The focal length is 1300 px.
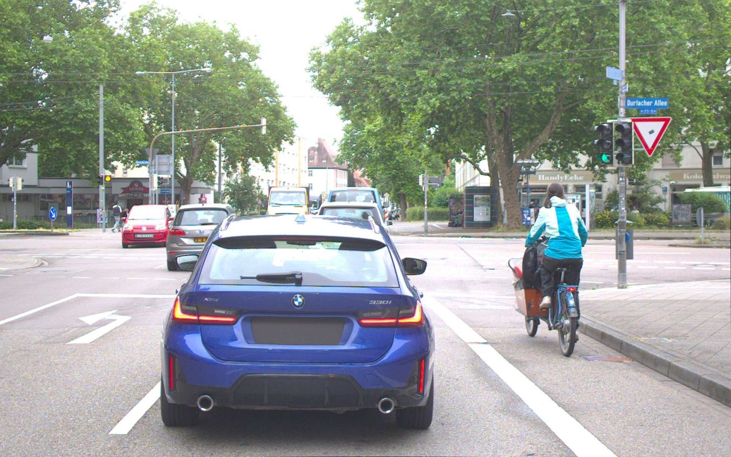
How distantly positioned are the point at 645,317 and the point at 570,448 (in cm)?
883

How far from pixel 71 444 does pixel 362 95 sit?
2452 inches

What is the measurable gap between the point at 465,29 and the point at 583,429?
206ft

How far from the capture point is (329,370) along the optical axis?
25.5ft

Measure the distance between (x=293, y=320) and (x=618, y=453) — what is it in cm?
227

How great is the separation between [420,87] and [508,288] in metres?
40.7

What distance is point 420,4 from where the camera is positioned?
220 ft

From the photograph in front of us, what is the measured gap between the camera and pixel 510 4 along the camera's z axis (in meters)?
72.0

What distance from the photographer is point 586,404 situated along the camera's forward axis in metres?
10.4

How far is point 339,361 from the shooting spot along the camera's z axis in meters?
7.77

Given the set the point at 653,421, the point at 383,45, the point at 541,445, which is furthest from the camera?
the point at 383,45

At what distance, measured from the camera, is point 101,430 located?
28.8ft

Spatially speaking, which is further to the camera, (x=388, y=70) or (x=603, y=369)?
(x=388, y=70)

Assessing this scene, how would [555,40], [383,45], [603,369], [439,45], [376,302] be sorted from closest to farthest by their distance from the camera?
[376,302] → [603,369] → [439,45] → [383,45] → [555,40]

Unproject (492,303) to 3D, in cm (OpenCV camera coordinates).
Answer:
(210, 129, 2126)

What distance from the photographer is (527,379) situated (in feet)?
38.6

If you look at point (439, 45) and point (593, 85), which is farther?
point (593, 85)

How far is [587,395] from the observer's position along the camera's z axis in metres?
10.9

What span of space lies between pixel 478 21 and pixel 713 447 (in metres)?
61.4

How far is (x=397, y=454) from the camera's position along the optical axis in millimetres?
8118

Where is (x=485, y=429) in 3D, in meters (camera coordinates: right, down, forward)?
(0.83, 1.39, 8.88)

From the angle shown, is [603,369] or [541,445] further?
[603,369]

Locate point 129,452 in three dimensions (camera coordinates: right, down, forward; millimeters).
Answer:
(-1447, 1406, 8092)
